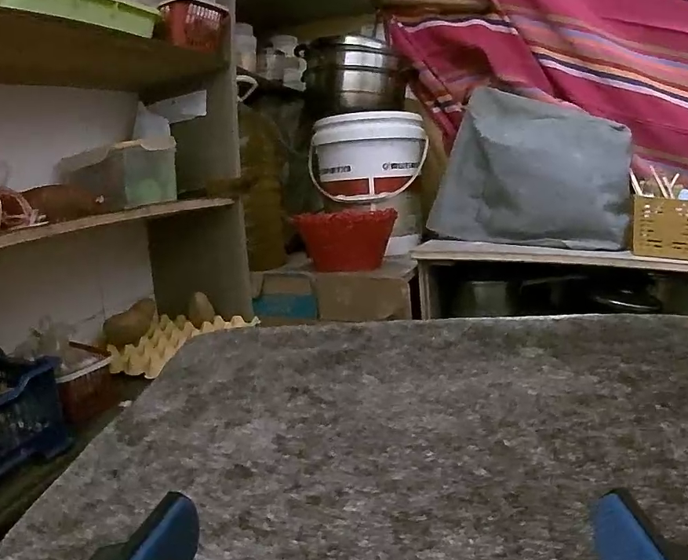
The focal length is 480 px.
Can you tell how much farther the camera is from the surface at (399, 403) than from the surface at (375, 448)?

about 7 cm

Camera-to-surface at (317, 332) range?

about 63 cm

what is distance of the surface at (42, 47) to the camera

about 57 cm

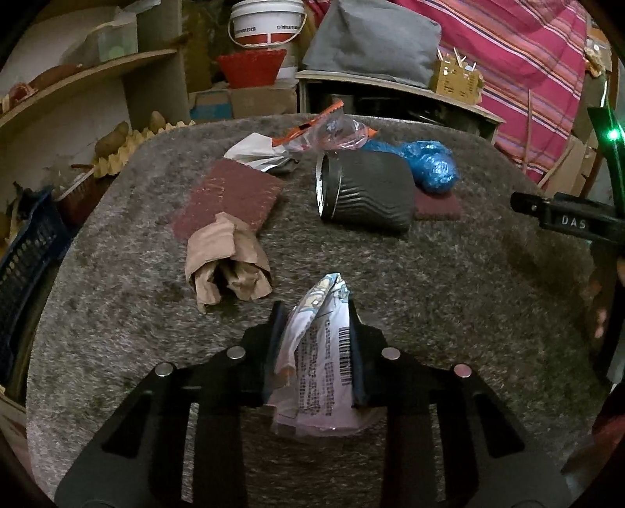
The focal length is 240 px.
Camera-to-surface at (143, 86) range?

about 50 cm

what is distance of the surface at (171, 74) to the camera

about 48 cm

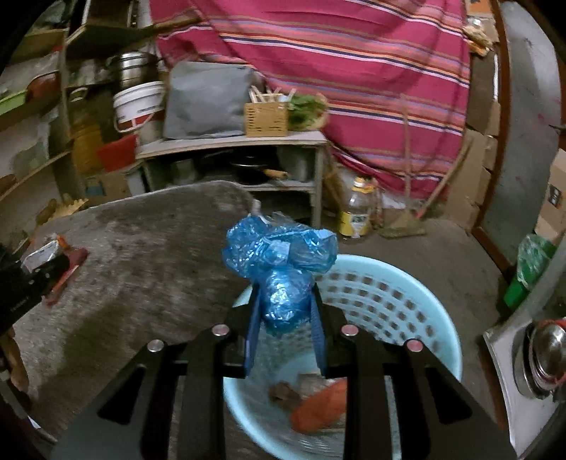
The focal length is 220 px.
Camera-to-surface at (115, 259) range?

about 29 cm

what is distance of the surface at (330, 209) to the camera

about 117 cm

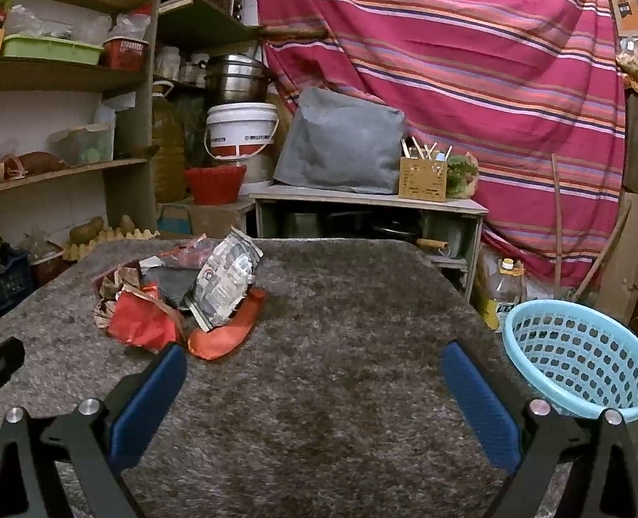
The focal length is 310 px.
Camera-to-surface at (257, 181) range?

about 120 cm

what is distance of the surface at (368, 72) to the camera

about 113 cm

